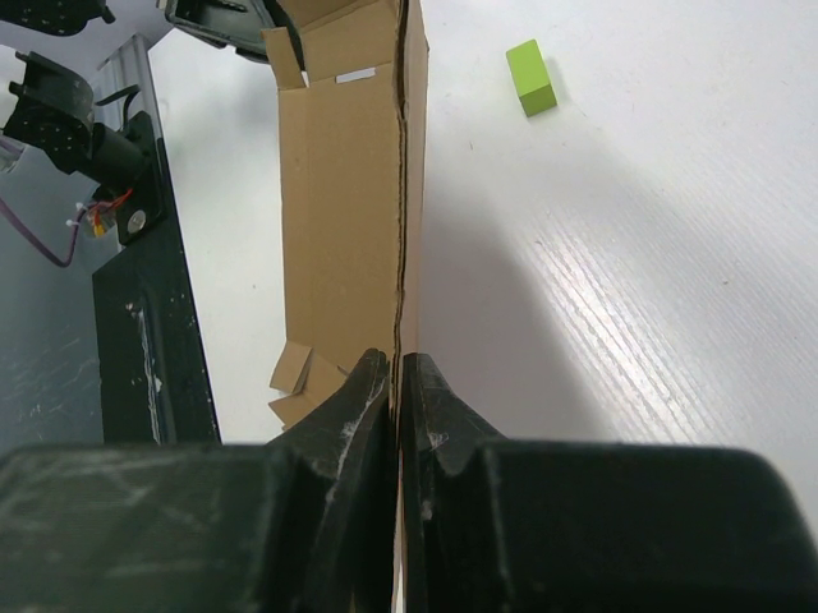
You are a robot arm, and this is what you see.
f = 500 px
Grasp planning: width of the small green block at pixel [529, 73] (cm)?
2.5 centimeters
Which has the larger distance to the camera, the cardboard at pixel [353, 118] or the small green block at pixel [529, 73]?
the small green block
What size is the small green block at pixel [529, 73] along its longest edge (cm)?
5.4 centimeters
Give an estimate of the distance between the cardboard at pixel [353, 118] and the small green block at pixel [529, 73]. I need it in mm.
170 millimeters
